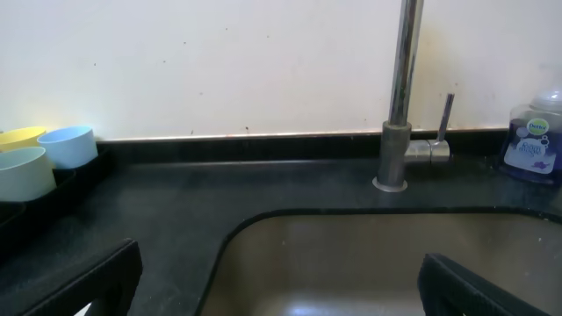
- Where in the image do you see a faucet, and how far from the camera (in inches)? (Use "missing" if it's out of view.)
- [404, 88], 14.2 inches
